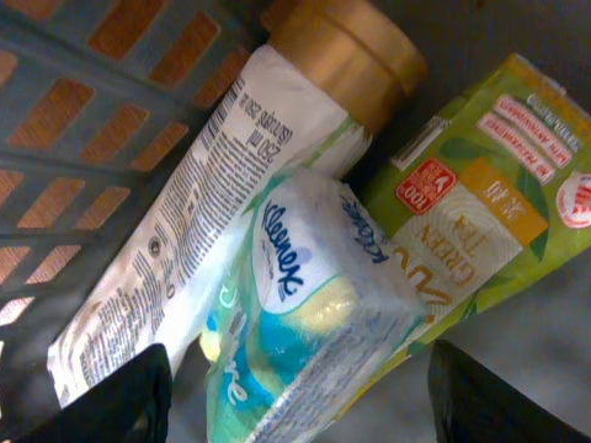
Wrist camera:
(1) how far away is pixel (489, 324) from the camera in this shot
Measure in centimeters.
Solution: Pixel (489, 324) sits about 14.6 centimeters away.
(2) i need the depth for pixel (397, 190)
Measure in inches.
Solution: 4.4 inches, roughly.
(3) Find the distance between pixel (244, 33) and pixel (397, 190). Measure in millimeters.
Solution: Just about 71 millimeters.
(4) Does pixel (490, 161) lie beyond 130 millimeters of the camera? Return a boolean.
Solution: false
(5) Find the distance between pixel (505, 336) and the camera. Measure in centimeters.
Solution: It's roughly 14.5 centimeters from the lens.
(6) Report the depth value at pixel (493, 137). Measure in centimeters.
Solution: The camera is 10.1 centimeters from pixel (493, 137).
